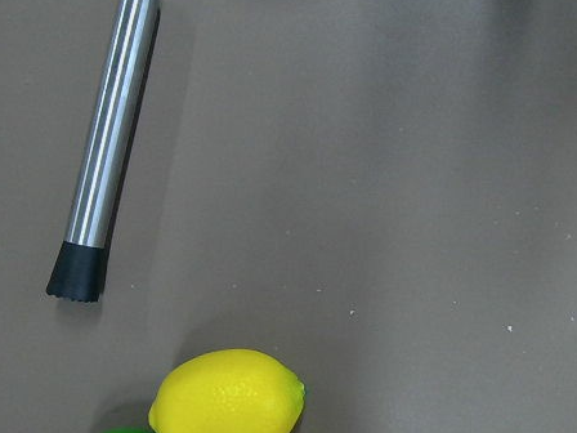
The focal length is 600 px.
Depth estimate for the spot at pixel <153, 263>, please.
395 millimeters.

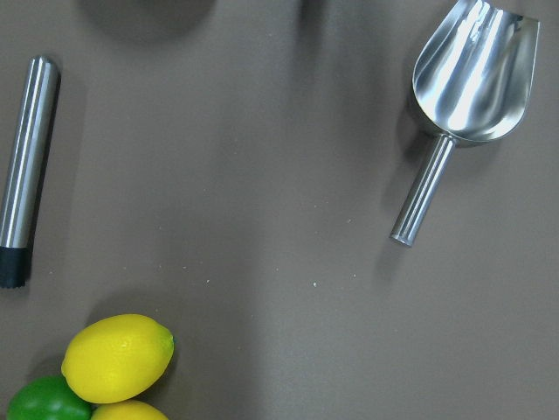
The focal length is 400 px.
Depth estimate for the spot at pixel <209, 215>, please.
369 millimeters.

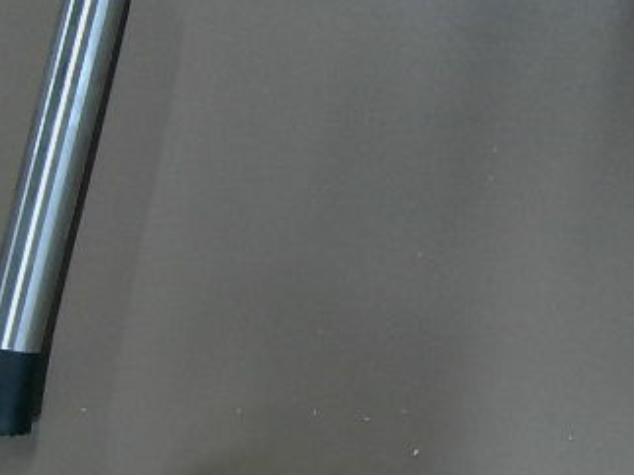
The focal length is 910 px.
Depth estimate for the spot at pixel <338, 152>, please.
391 millimeters.

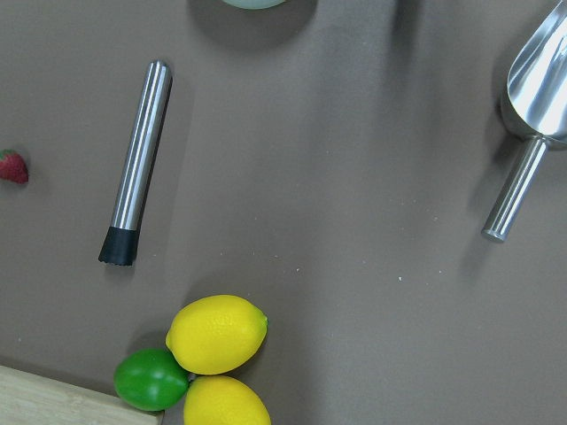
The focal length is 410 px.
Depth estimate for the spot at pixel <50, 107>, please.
436 millimeters.

